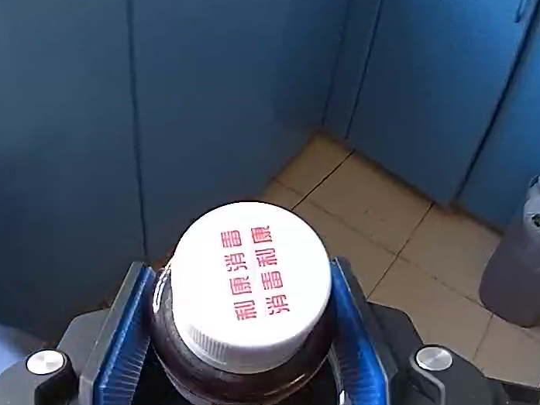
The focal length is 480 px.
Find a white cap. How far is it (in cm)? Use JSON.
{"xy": [249, 272], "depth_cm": 8.7}
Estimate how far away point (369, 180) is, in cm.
136.7
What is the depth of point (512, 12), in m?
0.903
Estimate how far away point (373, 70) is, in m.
1.244
